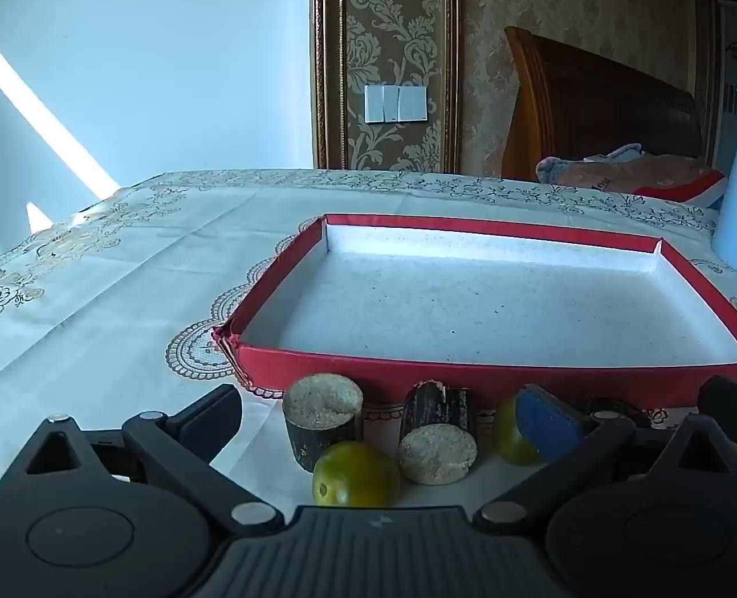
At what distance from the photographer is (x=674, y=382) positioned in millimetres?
180

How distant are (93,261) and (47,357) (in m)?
0.17

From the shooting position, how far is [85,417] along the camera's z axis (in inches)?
7.65

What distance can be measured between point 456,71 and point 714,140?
285.6cm

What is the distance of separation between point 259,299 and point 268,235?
0.601ft

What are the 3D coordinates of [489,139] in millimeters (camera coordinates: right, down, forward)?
(368, -486, 1202)

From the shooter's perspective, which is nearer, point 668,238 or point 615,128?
point 668,238

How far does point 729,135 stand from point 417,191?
3.54 meters

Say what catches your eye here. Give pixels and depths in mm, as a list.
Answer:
- green fruit [356, 474]: 145 mm
- wooden headboard [590, 101]: 1231 mm
- shallow red box [499, 371]: 185 mm

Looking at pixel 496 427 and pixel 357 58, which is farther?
pixel 357 58

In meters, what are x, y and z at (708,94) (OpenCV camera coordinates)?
(2.382, -1.416, 2.018)

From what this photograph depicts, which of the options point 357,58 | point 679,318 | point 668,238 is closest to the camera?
point 679,318

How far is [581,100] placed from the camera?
3.941ft

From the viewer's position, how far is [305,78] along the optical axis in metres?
0.83

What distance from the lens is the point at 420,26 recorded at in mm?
890

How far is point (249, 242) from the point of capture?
1.339ft

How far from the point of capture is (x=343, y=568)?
0.155ft

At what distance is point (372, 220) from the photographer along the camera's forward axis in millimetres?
362
